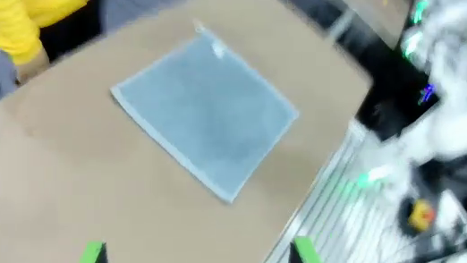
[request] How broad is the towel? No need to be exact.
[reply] Something like 13 in.
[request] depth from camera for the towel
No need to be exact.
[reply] Maybe 28 in.
